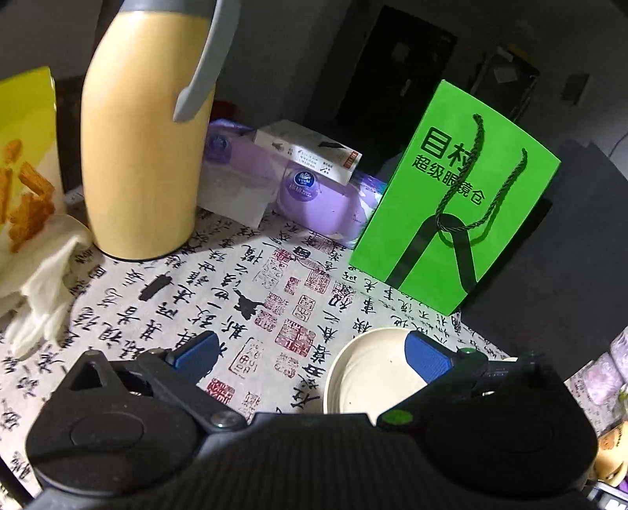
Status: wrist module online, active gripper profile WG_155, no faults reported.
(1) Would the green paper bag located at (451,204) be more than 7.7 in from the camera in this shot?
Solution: yep
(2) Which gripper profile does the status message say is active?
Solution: The active gripper profile is WG_155.
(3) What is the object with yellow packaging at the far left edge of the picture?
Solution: It is a snack bag with a picture of golden-brown food on it.
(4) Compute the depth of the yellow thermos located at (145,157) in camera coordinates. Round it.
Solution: Roughly 9 in from the viewpoint.
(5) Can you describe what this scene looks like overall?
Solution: A black gripper with blue pads reaches over a table whose white covering is printed with black Chinese-style writing and red seal marks. On the table are a tall pale yellow jug with a grey handle, some purple packaging, a bright green bag and a pale round dish. The background is dim and grey.
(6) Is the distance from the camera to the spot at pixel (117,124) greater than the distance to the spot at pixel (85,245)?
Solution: nope
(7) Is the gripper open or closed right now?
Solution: It is open.
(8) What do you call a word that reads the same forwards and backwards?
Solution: A word that reads the same in both directions is called a palindrome.
